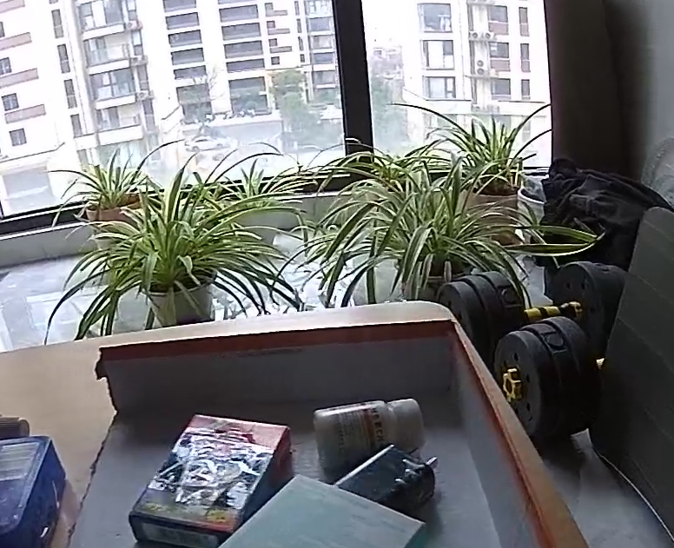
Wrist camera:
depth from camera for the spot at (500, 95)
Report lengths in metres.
1.91
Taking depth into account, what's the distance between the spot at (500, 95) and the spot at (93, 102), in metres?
1.24
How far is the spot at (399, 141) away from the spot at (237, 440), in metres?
1.71
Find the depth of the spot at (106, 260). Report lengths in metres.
1.38
